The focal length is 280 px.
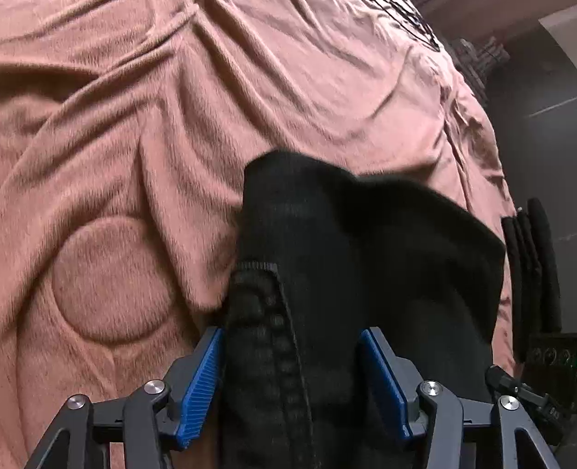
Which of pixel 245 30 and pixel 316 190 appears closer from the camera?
pixel 316 190

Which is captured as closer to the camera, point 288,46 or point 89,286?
point 89,286

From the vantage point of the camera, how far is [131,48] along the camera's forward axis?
0.399 ft

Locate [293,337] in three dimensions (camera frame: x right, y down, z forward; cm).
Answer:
(0.2, 3.5, 9.2)

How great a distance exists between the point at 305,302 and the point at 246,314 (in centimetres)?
2.1

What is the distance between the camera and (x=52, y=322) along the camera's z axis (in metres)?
0.08

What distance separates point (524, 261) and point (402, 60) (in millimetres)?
439

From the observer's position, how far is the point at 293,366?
8.8 cm

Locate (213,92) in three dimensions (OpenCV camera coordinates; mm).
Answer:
(-44, -85, 149)

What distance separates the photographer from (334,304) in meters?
0.11

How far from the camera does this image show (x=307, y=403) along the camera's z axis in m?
0.09

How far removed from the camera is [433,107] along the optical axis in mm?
340

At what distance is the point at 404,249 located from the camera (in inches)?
5.30

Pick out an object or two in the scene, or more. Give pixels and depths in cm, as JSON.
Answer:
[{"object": "black pants", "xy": [333, 269], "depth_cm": 11.3}, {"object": "brown blanket", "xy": [114, 132], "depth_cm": 11.1}]

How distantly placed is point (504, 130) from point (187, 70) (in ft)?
5.79

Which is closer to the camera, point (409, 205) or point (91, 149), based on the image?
point (91, 149)

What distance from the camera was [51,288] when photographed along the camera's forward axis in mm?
80

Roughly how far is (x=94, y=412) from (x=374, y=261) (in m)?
0.13
